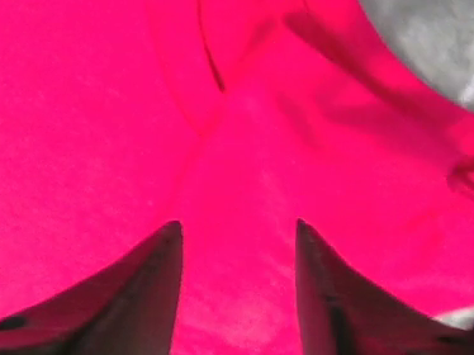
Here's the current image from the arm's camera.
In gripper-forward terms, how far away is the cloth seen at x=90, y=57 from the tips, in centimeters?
8.0 cm

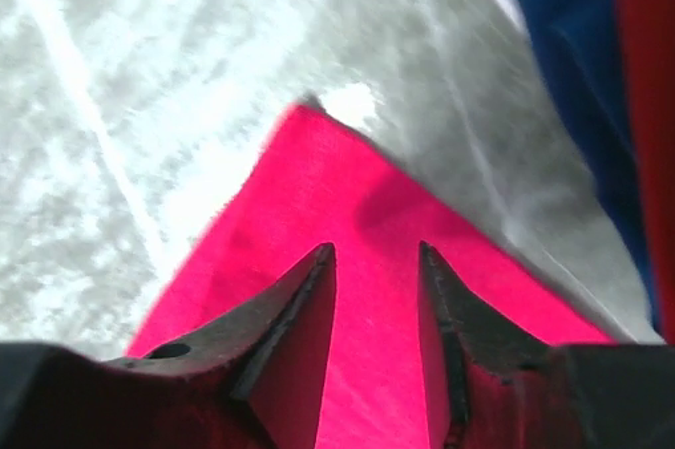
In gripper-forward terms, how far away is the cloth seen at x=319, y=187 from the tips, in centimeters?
2.4 cm

